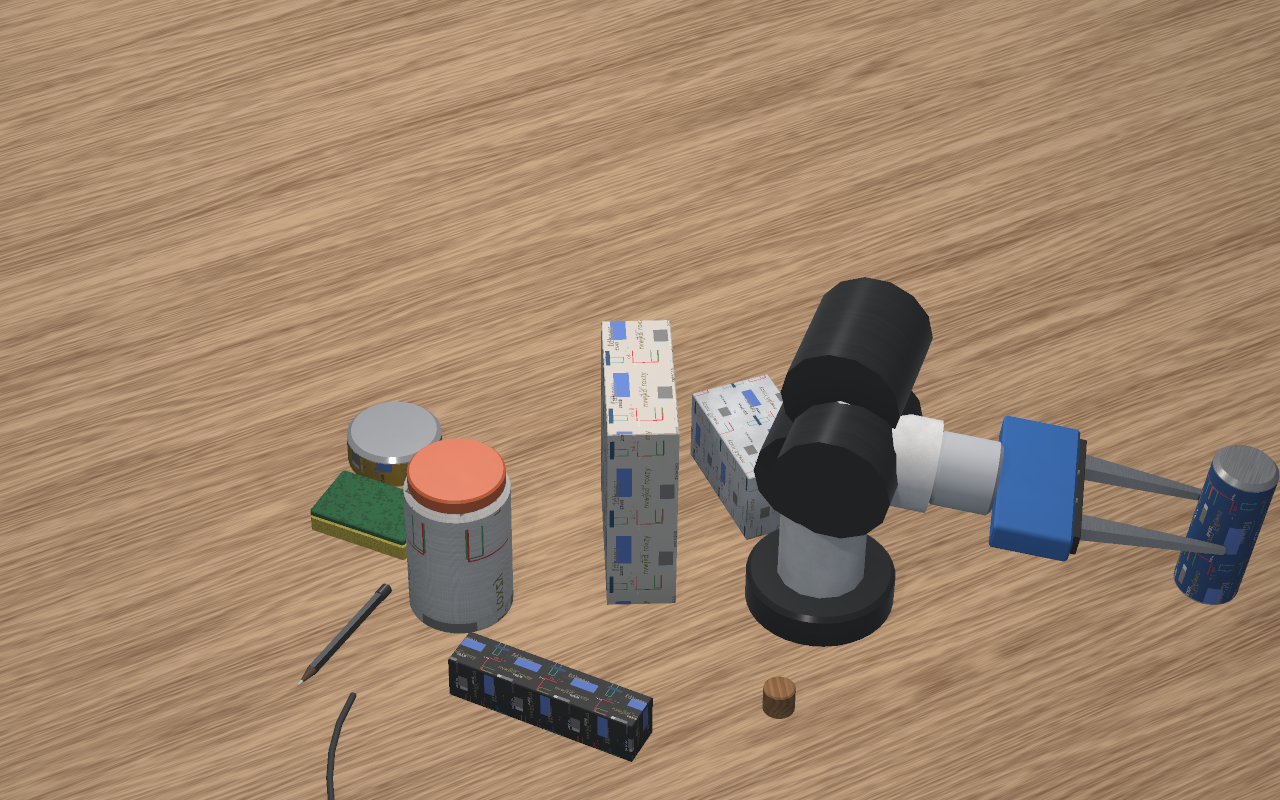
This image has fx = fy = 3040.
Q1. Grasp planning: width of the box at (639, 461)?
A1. 0.06 m

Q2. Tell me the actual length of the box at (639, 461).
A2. 0.24 m

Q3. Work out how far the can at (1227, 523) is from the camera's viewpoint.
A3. 2.38 m

